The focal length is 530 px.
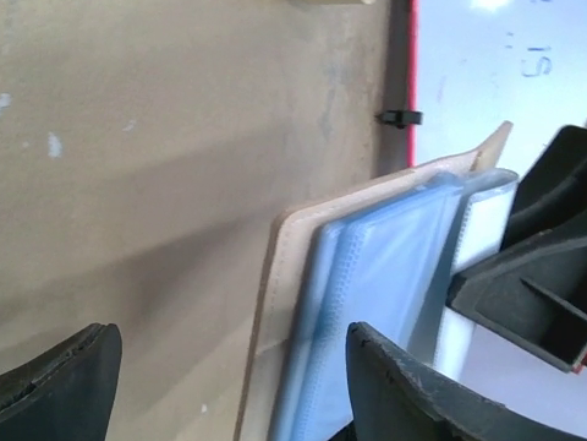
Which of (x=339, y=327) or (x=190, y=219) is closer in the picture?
(x=339, y=327)

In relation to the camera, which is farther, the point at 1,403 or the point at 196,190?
the point at 196,190

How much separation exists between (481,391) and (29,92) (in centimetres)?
76.8

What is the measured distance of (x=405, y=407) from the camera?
91mm

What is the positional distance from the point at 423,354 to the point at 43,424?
0.140 m

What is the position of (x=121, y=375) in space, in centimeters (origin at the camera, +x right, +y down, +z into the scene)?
(-6.6, 6.0, 19.6)

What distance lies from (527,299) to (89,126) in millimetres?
176

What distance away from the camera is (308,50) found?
351 millimetres

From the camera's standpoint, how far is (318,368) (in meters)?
0.151

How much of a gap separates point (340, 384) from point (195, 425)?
0.404 ft

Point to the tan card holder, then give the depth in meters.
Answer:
(279, 303), 0.141 meters

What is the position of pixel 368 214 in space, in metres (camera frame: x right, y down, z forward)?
(0.020, -0.001, 0.143)

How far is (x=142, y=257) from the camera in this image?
0.201m

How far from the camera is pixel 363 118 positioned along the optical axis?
0.512 metres

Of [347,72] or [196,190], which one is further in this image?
[347,72]

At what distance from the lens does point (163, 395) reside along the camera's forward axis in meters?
0.226

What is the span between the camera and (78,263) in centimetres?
16.9

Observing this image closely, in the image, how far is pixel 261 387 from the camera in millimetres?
149
